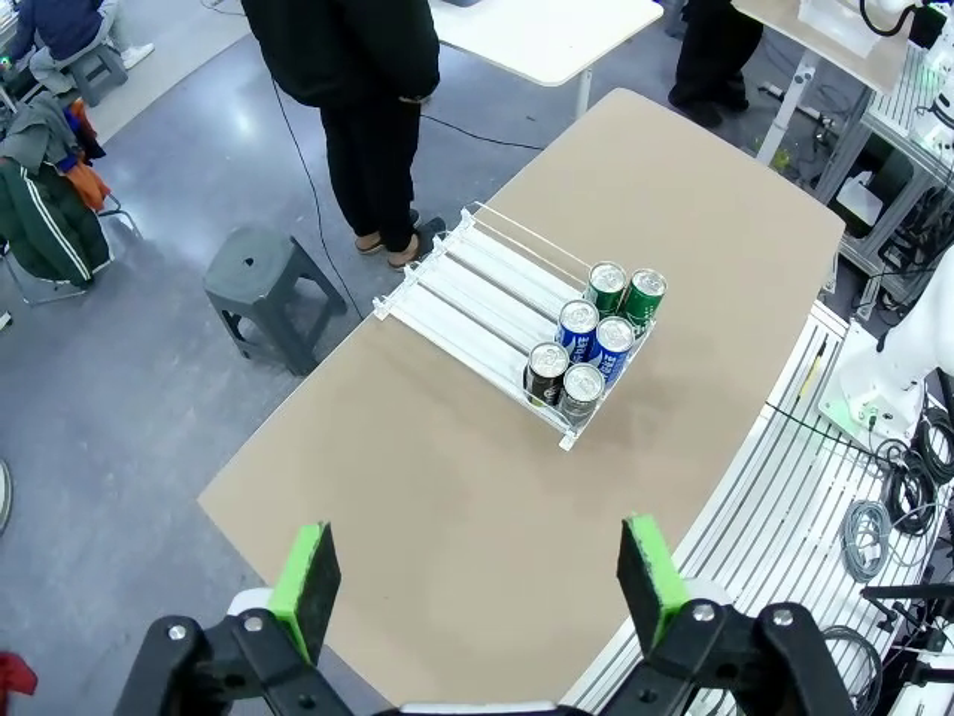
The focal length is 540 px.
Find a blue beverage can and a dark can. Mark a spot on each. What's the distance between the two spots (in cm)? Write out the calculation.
Blue beverage can: at (577, 316), depth ≈ 68.9 cm
Dark can: at (547, 364), depth ≈ 68.2 cm
Gap across the image ≈ 7.4 cm
Depth gap = 68.9 - 68.2 = 0.7 cm
Straight-line distance = √(gap across the image² + depth gap²) = √(7.4² + 0.7²) = 7.4 cm
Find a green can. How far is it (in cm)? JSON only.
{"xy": [604, 291], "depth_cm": 70.3}
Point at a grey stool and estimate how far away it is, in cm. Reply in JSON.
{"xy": [254, 275], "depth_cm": 147.0}
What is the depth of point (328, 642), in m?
0.656
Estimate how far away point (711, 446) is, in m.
0.753
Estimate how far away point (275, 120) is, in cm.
237.8
